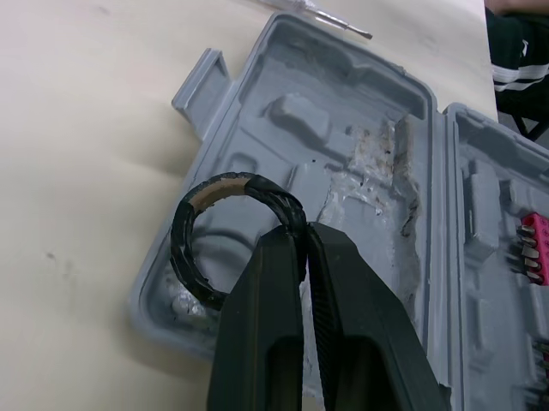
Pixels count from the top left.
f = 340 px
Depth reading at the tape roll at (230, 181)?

9.6 cm

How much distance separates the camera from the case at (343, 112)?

20.8 cm

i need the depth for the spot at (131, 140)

16.2 cm

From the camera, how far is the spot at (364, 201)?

18.2 cm

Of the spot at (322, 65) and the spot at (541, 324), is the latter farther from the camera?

no

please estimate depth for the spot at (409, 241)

16.7 cm

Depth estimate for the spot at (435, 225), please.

16.8 cm

